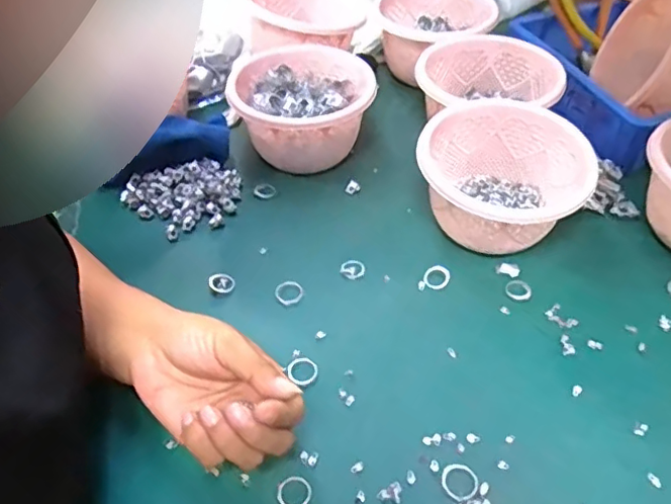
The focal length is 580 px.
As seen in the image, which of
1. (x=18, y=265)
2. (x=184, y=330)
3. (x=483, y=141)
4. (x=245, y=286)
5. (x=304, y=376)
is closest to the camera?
(x=18, y=265)

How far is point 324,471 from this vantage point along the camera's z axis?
1.332 ft

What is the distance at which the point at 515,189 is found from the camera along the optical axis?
1.873 feet

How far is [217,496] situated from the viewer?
1.290ft

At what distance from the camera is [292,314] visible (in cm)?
50.1

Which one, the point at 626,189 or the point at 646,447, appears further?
the point at 626,189

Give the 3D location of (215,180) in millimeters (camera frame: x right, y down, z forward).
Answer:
(-123, -73, 598)

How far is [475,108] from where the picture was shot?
55.0cm

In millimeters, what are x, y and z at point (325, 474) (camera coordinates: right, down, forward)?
(-7, 154, 405)

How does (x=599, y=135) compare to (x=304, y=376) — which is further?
(x=599, y=135)

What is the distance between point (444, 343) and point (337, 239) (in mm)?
149

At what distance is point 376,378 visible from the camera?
45.8cm

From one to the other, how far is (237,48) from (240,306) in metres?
0.384

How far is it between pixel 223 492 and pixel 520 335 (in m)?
0.262

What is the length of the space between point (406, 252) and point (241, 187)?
0.187 metres

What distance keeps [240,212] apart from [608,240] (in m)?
0.362

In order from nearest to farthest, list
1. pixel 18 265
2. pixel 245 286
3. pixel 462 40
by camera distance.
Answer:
pixel 18 265, pixel 245 286, pixel 462 40

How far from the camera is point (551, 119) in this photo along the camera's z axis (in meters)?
0.542

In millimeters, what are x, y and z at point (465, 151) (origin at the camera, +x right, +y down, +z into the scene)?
(129, -100, 578)

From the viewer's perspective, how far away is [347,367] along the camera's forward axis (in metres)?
0.462

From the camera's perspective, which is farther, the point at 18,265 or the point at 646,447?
the point at 646,447

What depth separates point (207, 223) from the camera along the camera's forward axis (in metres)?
0.572

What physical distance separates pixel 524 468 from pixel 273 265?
10.56 inches
